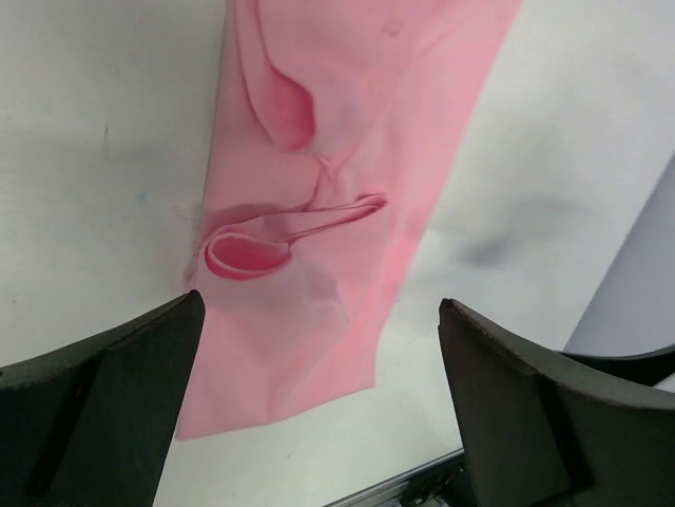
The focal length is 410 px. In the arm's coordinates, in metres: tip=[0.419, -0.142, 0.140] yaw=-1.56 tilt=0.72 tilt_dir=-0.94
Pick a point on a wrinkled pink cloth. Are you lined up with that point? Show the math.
Wrinkled pink cloth: pixel (348, 95)
Spot straight below the gripper: (203, 203)
Error right in the image ~ 0.101 m
Error up in the image ~ 0.053 m
Image right, in the arm's axes = (cos(yaw), sin(yaw)) = (cos(-1.56), sin(-1.56)) = (0.011, -1.000)
Image up, in the arm's axes = (-sin(yaw), cos(yaw)) = (1.000, 0.011)
Move = error right * image right + error up * image up = 0.101 * (0.011, -1.000) + 0.053 * (1.000, 0.011) = (0.054, -0.100) m
New position = tip + move = (0.419, -0.142) + (0.054, -0.100) = (0.473, -0.242) m
Distance to move = sqrt(0.054**2 + (-0.100)**2) = 0.114 m
Lined up (within 0.02 m)? 0.114 >= 0.02, so no
